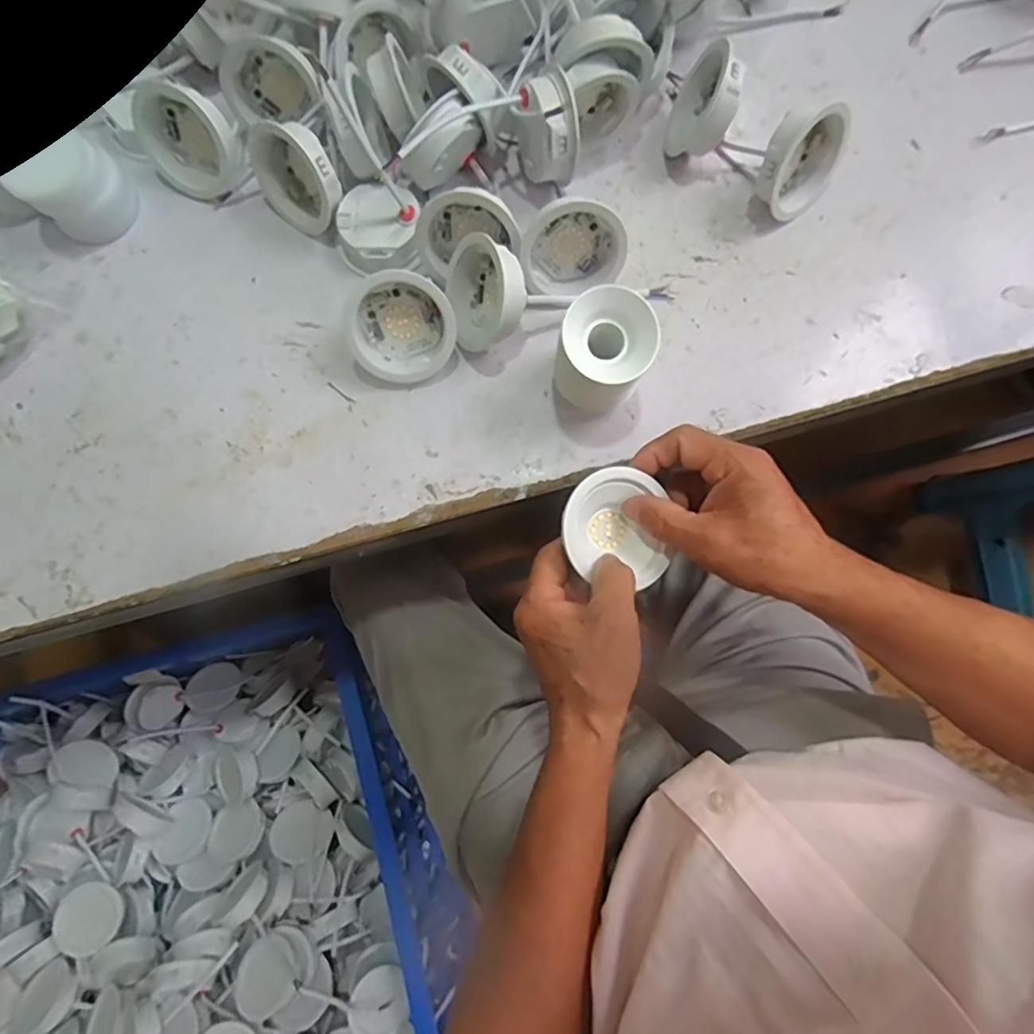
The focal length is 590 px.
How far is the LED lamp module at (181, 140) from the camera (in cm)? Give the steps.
Endpoints: (143, 80), (225, 196)
Actual size ~ 10.2 cm
Size in the image = sqrt((225 - 143)**2 + (196 - 80)**2) = 142 px
Distance from the camera = focal length * actual size / size in the image = 590 * 10.2 / 142 = 42.4 cm
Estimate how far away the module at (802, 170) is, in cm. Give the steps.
Endpoints: (831, 103), (780, 223)
Actual size ~ 9.1 cm
Size in the image = sqrt((831 - 780)**2 + (223 - 103)**2) = 130 px
Distance from the camera = focal length * actual size / size in the image = 590 * 9.1 / 130 = 41.3 cm
